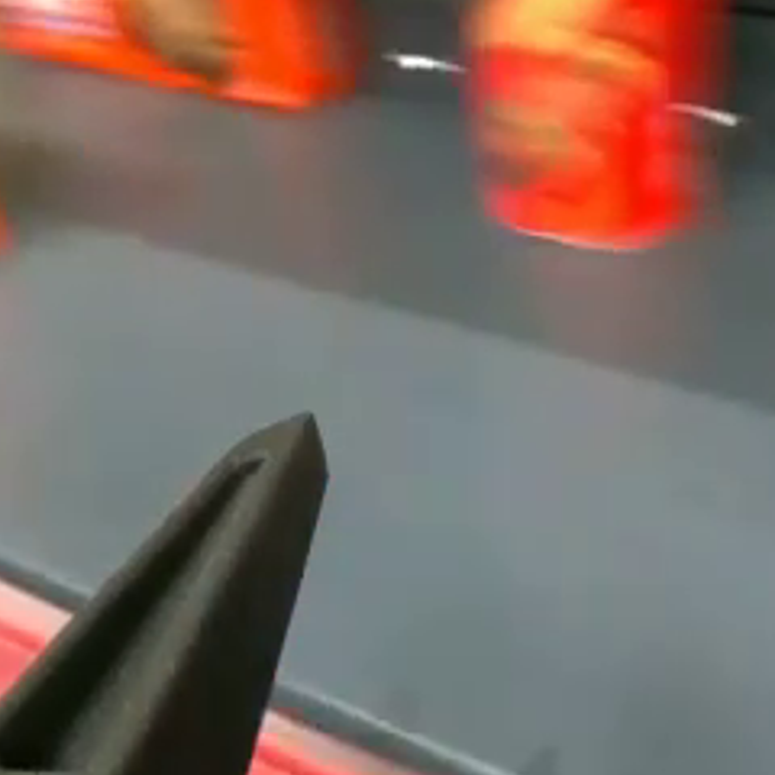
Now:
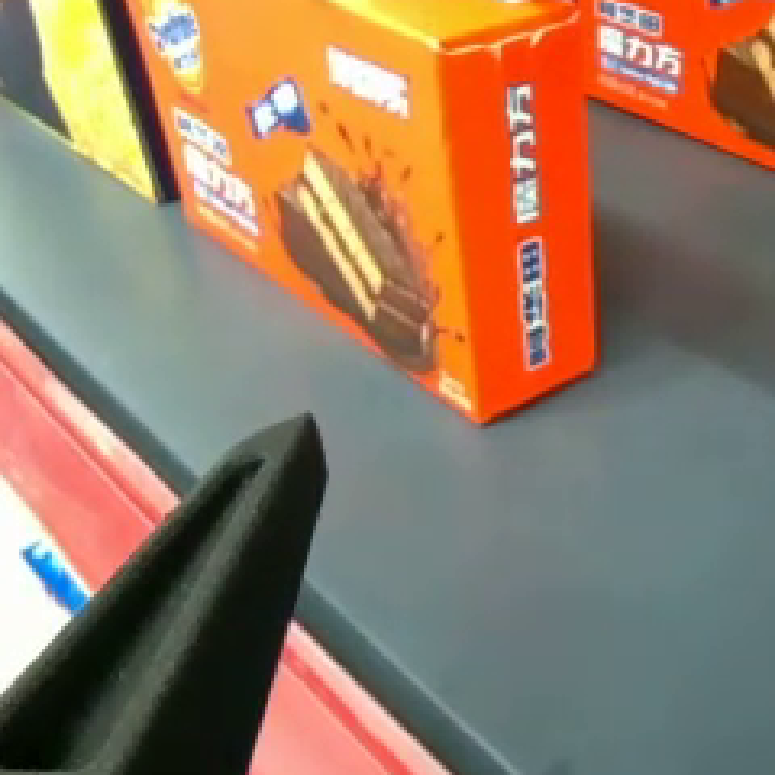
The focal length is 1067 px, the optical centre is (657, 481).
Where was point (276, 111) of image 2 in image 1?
out of view
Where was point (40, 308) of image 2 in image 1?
out of view
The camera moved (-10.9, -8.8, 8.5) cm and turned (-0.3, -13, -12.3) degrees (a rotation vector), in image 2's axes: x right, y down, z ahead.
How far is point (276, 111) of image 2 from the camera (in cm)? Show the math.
Match in image 1: out of view, so can't triangulate
Depth ~ 27.9 cm
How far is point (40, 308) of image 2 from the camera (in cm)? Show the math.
Match in image 1: out of view, so can't triangulate
Depth ~ 32.9 cm
